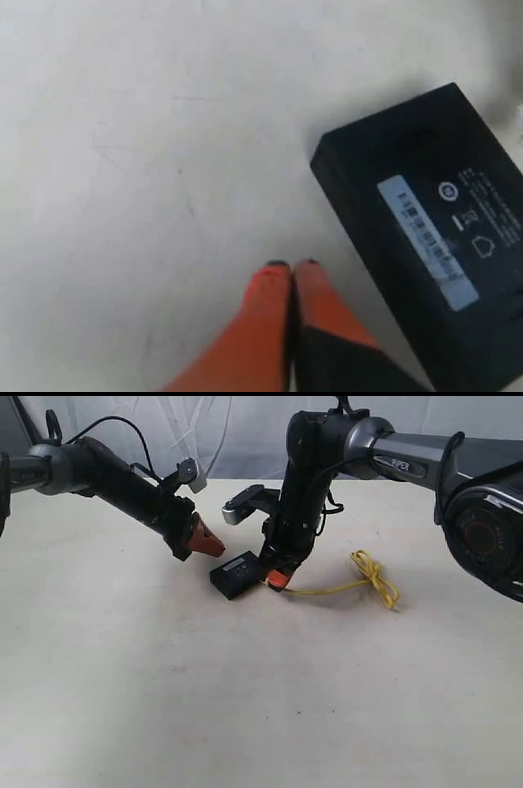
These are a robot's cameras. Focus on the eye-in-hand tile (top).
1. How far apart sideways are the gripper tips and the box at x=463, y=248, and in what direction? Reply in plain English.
To line the gripper up with the box at x=463, y=248, it needs to move 47 millimetres to the right.
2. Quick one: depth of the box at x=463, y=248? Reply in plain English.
The box at x=463, y=248 lies at roughly 133 millimetres from the camera.
